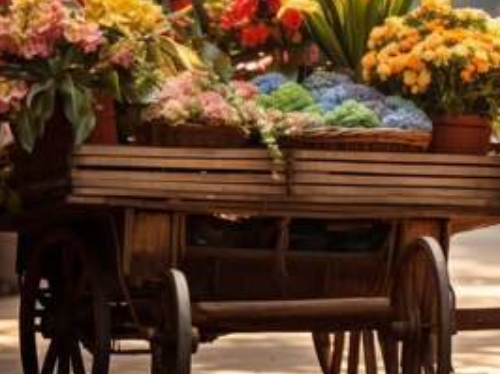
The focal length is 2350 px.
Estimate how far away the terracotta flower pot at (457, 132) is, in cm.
1007.0
